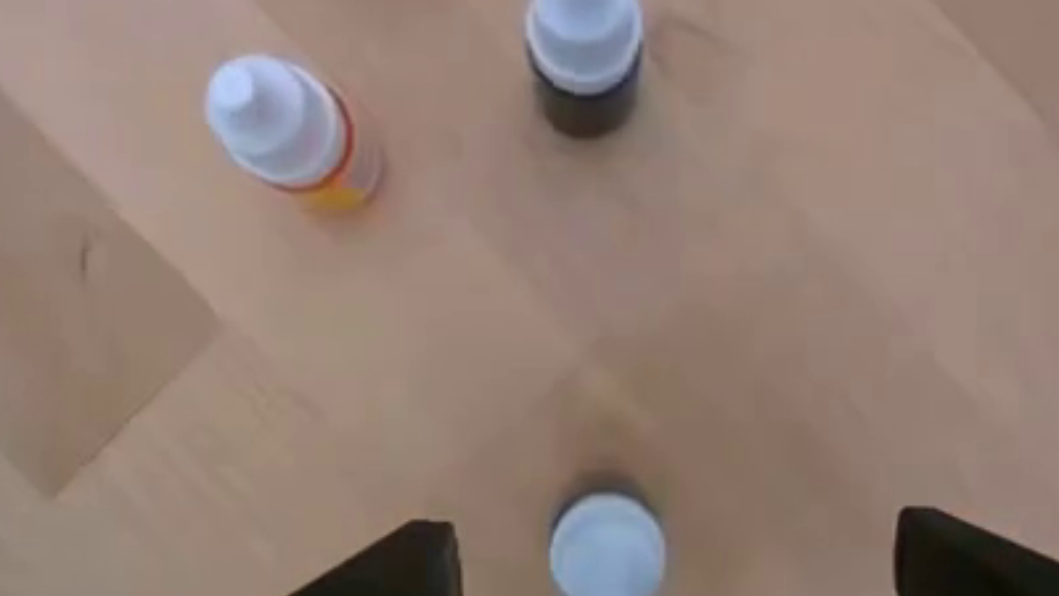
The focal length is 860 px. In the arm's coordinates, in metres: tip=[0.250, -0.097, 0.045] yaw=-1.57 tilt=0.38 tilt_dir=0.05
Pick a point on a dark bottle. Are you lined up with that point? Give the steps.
Dark bottle: pixel (583, 35)
Spot straight below the gripper: (663, 499)
Offset right in the image ≈ -0.013 m
Offset up in the image ≈ 0.070 m
Image right, in the arm's axes = (cos(yaw), sin(yaw)) = (cos(-1.57), sin(-1.57)) = (0.001, -1.000)
Image up, in the arm's axes = (-sin(yaw), cos(yaw)) = (1.000, 0.001)
Move = offset right · image right + offset up · image up = -0.013 · (0.001, -1.000) + 0.070 · (1.000, 0.001) = (0.070, 0.013) m
Target = tip + move = (0.250, -0.097) + (0.070, 0.013) = (0.320, -0.084) m
Length of the move = √(0.070² + 0.013²) = 0.071 m
Lined up (within 0.02 m)? 0.071 ≥ 0.02, so no
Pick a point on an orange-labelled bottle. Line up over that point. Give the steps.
Orange-labelled bottle: pixel (292, 131)
Spot straight below the gripper: (663, 499)
Offset right in the image ≈ -0.055 m
Offset up in the image ≈ 0.056 m
Image right, in the arm's axes = (cos(yaw), sin(yaw)) = (cos(-1.57), sin(-1.57)) = (0.001, -1.000)
Image up, in the arm's axes = (-sin(yaw), cos(yaw)) = (1.000, 0.001)
Move = offset right · image right + offset up · image up = -0.055 · (0.001, -1.000) + 0.056 · (1.000, 0.001) = (0.056, 0.055) m
Target = tip + move = (0.250, -0.097) + (0.056, 0.055) = (0.306, -0.042) m
Length of the move = √(0.056² + 0.055²) = 0.078 m
Lined up before moving (within 0.02 m)? 0.078 ≥ 0.02, so no
